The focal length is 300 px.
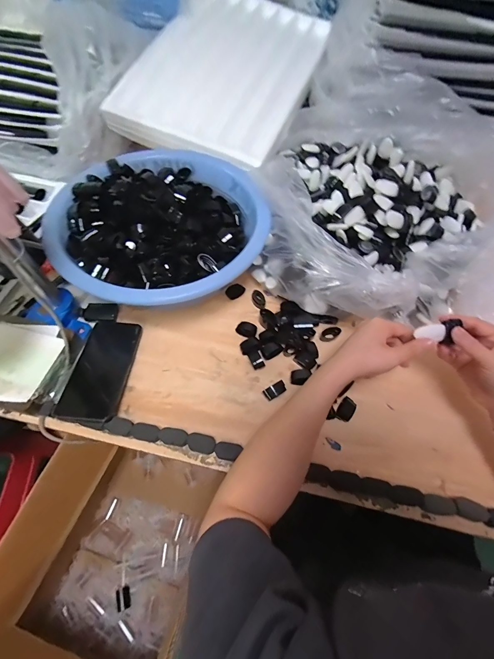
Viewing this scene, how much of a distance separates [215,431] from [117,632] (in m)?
0.80

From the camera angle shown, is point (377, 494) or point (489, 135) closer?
point (377, 494)

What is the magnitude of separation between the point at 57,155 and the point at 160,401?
0.50m

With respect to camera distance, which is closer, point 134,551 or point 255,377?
point 255,377

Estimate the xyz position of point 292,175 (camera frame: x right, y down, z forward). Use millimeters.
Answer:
(73, -249, 483)

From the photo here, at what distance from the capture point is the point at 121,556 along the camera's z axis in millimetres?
876

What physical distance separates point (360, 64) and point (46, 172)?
616 millimetres

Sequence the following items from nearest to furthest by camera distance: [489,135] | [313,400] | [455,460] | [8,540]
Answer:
1. [313,400]
2. [455,460]
3. [489,135]
4. [8,540]

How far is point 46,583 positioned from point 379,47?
4.725 ft

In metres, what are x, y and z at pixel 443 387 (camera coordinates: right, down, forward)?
(0.302, 0.089, 0.460)

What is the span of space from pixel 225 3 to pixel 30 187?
2.006 ft

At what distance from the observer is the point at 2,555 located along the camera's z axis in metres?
0.64

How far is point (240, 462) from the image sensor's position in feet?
1.11

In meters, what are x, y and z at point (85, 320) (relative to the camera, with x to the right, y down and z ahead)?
(-0.263, -0.015, 0.486)

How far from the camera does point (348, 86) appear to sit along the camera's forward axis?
0.56 metres

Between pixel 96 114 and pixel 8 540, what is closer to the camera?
pixel 96 114

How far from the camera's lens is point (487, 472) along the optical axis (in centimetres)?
40.5

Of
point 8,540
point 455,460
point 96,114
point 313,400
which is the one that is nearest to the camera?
point 313,400

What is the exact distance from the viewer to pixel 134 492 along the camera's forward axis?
95.0 cm

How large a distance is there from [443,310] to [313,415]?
1.058 ft

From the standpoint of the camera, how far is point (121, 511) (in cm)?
93.6

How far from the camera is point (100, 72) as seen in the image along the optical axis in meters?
0.55

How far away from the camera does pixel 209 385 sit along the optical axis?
0.45 meters
